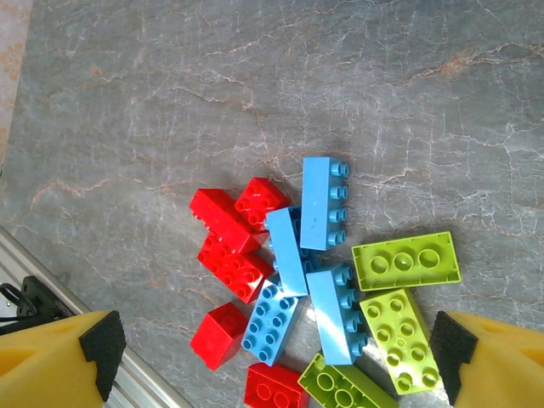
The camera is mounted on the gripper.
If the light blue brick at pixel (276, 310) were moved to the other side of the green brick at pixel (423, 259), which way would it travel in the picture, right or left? Right
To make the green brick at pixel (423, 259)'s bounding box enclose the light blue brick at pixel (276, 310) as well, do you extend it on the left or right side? Left
